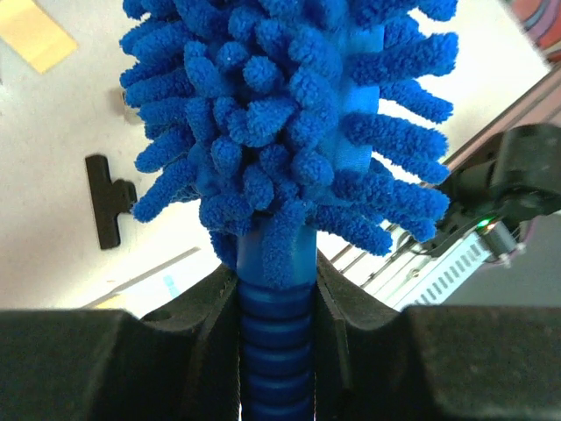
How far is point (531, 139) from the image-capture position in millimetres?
329

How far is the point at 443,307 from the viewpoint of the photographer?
1.37 inches

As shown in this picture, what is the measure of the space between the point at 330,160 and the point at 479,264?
17.56 inches

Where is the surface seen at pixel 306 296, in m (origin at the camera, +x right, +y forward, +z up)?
(0.007, 0.100, -0.025)

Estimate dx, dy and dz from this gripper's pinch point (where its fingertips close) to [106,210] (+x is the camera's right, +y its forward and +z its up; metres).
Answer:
(-0.179, 0.206, 0.017)

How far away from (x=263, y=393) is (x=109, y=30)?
42.5 centimetres

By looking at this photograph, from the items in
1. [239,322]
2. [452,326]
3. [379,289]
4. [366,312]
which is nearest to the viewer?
[452,326]

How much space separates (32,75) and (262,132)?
40.4 cm

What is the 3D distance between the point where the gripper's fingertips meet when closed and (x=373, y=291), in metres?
0.302

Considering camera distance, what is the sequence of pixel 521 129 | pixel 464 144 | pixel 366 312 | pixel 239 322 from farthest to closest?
pixel 464 144 > pixel 521 129 > pixel 239 322 > pixel 366 312

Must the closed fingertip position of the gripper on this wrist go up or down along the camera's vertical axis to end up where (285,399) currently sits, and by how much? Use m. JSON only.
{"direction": "down", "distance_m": 0.037}

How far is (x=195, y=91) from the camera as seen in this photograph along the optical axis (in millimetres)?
95

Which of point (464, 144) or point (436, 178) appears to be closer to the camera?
point (436, 178)

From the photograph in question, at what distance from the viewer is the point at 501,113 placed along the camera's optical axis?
1.590 feet

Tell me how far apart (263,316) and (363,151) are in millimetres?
54

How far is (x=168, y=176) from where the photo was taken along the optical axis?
0.098 meters

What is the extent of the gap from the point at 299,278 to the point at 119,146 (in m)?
0.341

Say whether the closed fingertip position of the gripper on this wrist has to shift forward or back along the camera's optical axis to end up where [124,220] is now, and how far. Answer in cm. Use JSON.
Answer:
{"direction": "forward", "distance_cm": 21.7}

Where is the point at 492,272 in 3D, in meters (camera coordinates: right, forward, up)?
(0.280, 0.451, -0.082)

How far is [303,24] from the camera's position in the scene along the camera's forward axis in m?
0.080

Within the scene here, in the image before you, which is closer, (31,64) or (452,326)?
(452,326)

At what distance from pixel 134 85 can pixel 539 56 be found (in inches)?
24.21

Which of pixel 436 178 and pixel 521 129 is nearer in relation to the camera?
pixel 436 178

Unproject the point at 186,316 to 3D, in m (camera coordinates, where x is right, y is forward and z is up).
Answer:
(-0.020, 0.074, -0.023)

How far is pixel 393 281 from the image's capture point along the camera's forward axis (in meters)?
0.422

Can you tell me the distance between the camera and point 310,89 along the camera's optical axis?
0.078 meters

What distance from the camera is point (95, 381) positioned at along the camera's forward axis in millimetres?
31
